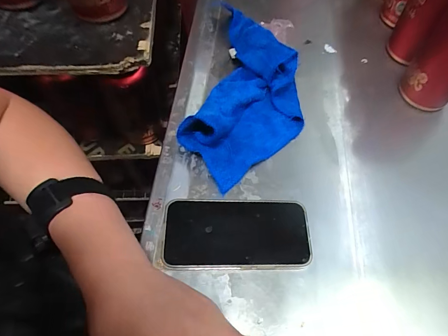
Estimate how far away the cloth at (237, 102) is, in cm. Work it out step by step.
Edge pixels: (274, 36), (219, 191)
Physical size across the view: about 23.1 cm
Size in the image = sqrt((274 - 219)^2 + (191 - 36)^2) = 164 px
Focal length: about 300 px
Distance = focal length * physical size / size in the image = 300 * 23.1 / 164 = 42.3 cm
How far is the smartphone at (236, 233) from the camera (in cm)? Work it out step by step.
Edge pixels: (164, 233), (308, 233)
Physical size across the view: about 15.7 cm
Size in the image = 308 - 164 = 144 px
Distance = focal length * physical size / size in the image = 300 * 15.7 / 144 = 32.7 cm
